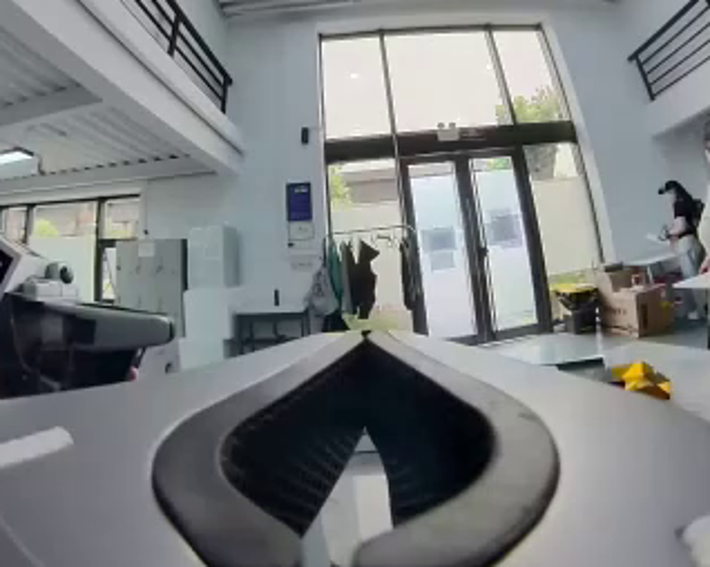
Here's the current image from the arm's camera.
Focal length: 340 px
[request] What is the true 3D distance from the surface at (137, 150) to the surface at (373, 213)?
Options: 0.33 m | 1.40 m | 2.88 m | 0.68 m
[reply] 2.88 m
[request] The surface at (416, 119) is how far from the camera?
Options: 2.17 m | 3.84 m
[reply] 3.84 m
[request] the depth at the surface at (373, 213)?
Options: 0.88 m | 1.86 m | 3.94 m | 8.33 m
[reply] 3.94 m
